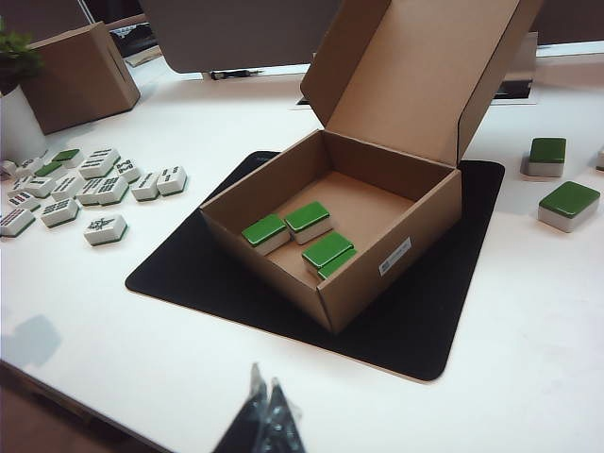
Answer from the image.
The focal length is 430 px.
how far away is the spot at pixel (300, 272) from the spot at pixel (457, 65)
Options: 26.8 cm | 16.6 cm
26.8 cm
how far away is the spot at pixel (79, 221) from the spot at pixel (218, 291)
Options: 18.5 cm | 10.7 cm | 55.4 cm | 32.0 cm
32.0 cm
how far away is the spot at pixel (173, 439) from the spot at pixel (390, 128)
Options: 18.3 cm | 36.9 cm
36.9 cm
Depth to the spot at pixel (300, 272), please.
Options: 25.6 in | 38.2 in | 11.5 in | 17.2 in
17.2 in
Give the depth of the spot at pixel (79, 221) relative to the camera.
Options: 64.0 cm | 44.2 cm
64.0 cm
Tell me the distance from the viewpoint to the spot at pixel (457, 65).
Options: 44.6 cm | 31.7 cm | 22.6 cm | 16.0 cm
44.6 cm
